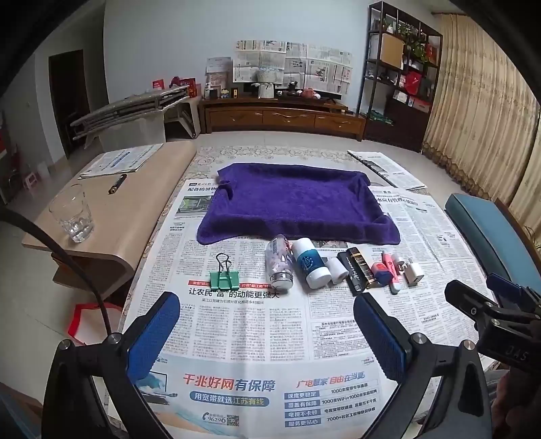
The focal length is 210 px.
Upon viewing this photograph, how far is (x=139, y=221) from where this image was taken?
1.096ft

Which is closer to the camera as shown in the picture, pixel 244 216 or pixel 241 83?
pixel 244 216

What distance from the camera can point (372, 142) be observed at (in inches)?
82.64

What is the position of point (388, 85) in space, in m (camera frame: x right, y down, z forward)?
(1.531, -1.883, 1.775)

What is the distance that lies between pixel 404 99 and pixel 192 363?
2.928 m

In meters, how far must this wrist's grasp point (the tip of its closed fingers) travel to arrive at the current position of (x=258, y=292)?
0.165

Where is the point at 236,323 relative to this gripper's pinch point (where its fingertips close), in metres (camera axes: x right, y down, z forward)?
(-0.039, 0.081, 0.123)

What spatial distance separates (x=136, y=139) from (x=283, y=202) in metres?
1.399

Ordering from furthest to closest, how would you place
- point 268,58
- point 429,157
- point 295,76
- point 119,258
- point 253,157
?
point 429,157, point 295,76, point 268,58, point 253,157, point 119,258

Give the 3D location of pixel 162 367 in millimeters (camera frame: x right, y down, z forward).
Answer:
(-132, 167, 198)

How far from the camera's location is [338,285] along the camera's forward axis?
0.299m

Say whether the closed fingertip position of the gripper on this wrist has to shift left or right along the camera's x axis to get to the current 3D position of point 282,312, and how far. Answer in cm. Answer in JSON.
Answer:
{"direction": "right", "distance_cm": 2.1}

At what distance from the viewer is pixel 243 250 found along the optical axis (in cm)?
34.1

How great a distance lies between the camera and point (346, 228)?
34.9 centimetres

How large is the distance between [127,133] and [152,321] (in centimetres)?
161.9

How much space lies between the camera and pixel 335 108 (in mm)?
1872

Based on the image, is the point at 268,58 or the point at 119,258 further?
the point at 268,58

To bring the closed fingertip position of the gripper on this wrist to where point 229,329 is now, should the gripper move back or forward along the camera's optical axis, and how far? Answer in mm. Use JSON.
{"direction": "forward", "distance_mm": 116}

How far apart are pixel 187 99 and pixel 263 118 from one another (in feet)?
2.691

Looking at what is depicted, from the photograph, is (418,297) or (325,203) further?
(325,203)

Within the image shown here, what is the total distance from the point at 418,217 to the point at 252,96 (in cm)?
202.4

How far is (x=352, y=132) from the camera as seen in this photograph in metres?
2.005

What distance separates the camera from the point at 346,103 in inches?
79.91

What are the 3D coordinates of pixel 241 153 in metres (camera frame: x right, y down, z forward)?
(-0.082, -0.259, 0.622)

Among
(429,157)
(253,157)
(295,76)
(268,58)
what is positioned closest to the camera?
(253,157)

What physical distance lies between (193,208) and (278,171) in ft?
0.728

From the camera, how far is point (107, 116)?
37.29 inches
